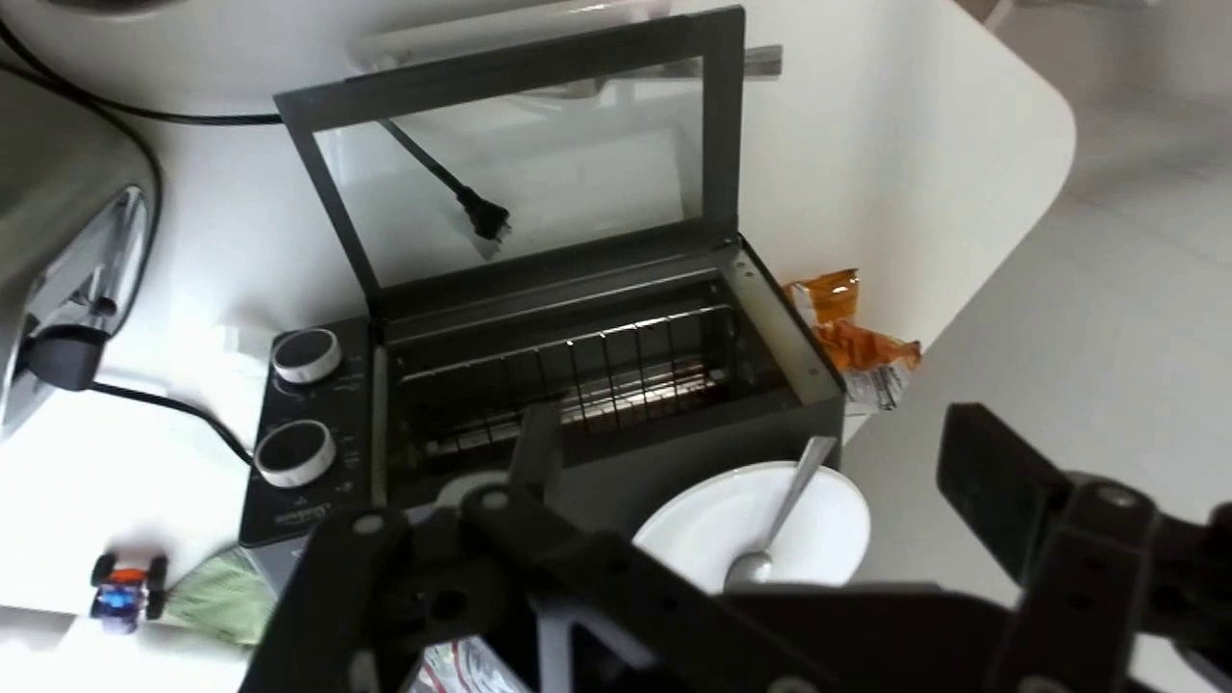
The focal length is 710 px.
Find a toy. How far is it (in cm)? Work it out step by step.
Location: (130, 590)
Opposite edges: (126, 634), (129, 568)
Size in the image = √((129 − 126)² + (634 − 568)²) = 66 px
Real size ≈ 5.6 cm
Depth = focal length × real size ÷ size in the image = 710 × 5.6 ÷ 66 = 60.2 cm
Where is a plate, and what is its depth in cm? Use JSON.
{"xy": [712, 521], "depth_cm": 43.4}
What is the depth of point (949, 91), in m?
0.581
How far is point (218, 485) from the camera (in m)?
0.607
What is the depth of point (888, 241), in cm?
65.2
